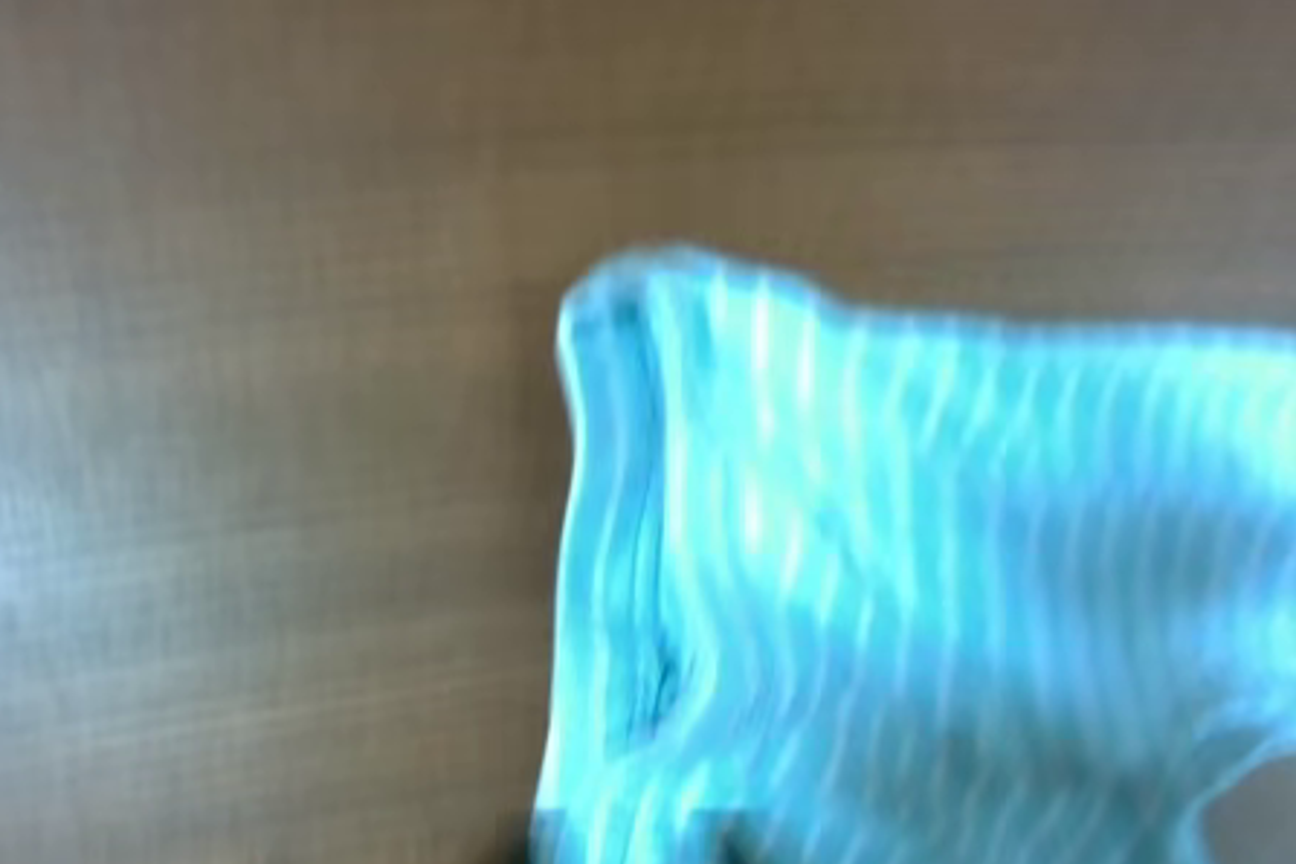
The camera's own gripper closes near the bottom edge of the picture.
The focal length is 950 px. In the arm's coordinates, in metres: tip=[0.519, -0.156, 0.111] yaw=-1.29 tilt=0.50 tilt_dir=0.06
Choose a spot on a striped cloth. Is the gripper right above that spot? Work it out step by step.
Striped cloth: at (998, 572)
Where the gripper would land: (569, 686)
Offset right in the image ≈ 0.100 m
Offset up in the image ≈ 0.026 m
Image right, in the arm's axes = (cos(yaw), sin(yaw)) = (cos(-1.29), sin(-1.29)) = (0.277, -0.961)
Image up, in the arm's axes = (-sin(yaw), cos(yaw)) = (0.961, 0.277)
Move = offset right × image right + offset up × image up = 0.100 × (0.277, -0.961) + 0.026 × (0.961, 0.277) = (0.053, -0.089) m
New position = tip + move = (0.519, -0.156) + (0.053, -0.089) = (0.572, -0.245) m
Length of the move = √(0.053² + (-0.089)²) = 0.104 m
Lined up (within 0.02 m)? 0.104 ≥ 0.02, so no
